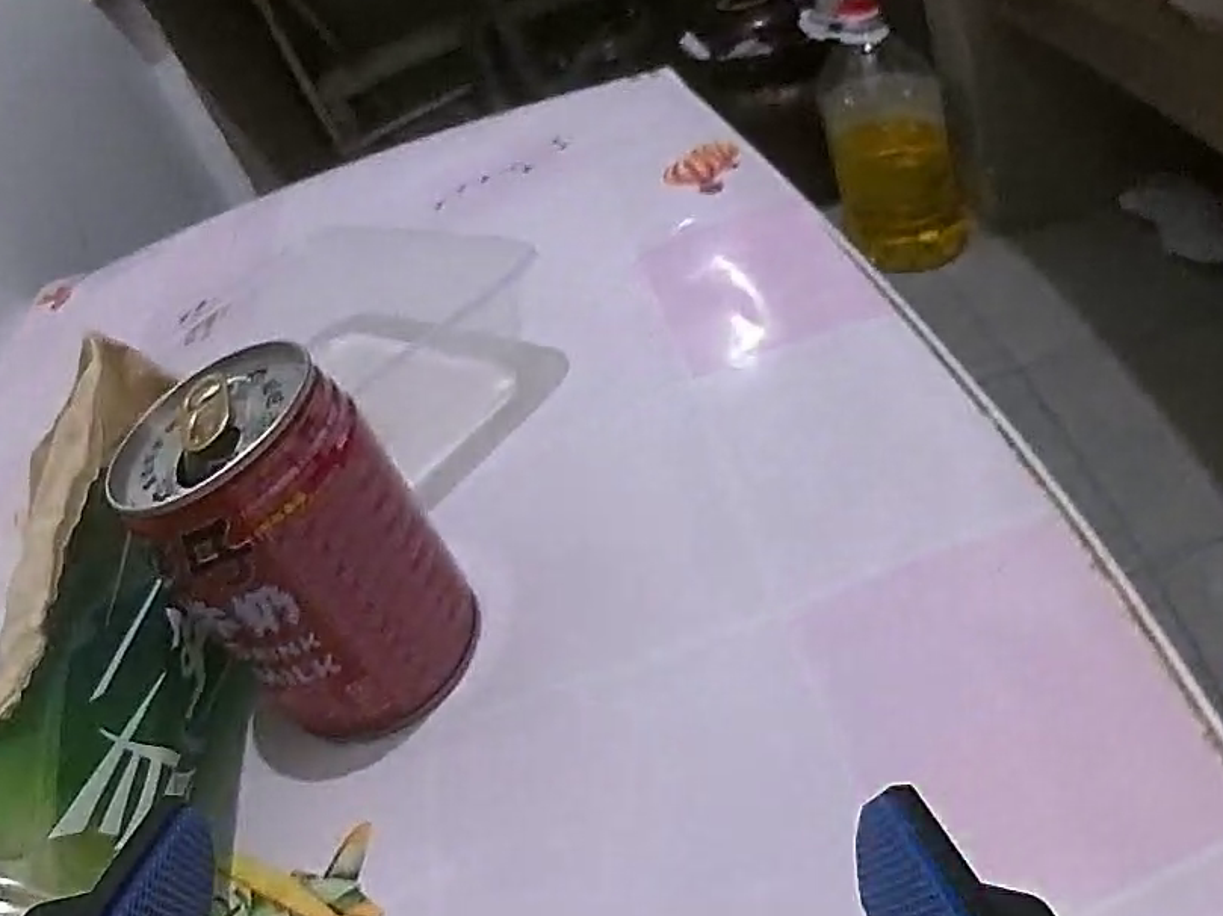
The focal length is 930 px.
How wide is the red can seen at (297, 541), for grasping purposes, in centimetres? Just about 6.3 centimetres.
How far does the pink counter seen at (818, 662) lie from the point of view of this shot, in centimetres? 20.9 centimetres or so.
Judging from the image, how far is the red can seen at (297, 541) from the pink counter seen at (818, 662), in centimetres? The distance is about 12.3 centimetres.
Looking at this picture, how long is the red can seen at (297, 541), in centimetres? Somewhere around 10.7 centimetres.
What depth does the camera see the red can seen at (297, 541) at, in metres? Roughly 0.203 metres.
